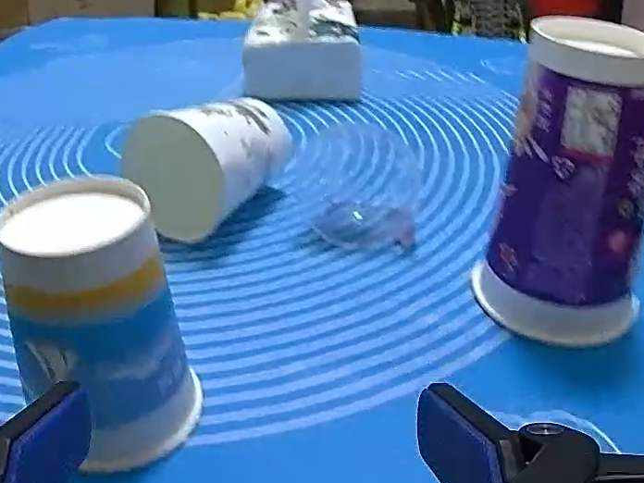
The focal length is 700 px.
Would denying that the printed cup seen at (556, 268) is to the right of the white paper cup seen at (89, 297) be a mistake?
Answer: Yes
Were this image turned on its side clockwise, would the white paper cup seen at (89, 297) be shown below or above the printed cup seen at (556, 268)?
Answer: Above
